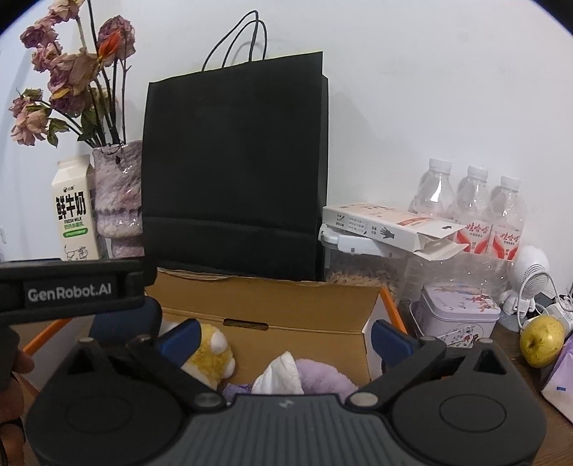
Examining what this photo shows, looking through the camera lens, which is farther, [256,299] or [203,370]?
[256,299]

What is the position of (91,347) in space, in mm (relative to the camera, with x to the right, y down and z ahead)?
(-66, 30, 68)

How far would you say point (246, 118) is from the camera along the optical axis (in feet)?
0.874

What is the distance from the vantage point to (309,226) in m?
0.287

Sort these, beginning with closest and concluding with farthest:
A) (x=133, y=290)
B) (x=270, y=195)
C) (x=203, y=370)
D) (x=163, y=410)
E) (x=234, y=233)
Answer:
(x=163, y=410), (x=133, y=290), (x=203, y=370), (x=270, y=195), (x=234, y=233)

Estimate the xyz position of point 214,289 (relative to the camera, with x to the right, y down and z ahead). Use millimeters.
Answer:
(-90, 39, 321)

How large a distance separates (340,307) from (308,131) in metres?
0.201

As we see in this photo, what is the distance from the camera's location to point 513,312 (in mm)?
308

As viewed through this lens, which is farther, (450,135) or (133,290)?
(450,135)

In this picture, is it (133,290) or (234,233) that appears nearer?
(133,290)

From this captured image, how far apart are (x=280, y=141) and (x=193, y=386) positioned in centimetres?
25.8

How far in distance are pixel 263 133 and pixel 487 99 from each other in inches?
13.66

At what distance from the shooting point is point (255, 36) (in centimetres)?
31.4

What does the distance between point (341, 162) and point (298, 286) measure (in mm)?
195

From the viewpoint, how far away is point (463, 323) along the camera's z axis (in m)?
0.259

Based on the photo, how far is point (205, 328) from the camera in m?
0.230

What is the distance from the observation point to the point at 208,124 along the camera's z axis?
28.1cm

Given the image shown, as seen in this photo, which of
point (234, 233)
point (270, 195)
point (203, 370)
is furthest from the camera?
point (234, 233)

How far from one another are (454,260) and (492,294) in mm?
102

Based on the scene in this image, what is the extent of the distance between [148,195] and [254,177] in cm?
16.5

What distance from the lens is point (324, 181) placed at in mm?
298

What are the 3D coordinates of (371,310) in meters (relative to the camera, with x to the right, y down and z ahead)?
(0.102, 0.063, 0.305)

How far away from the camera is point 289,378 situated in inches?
6.65
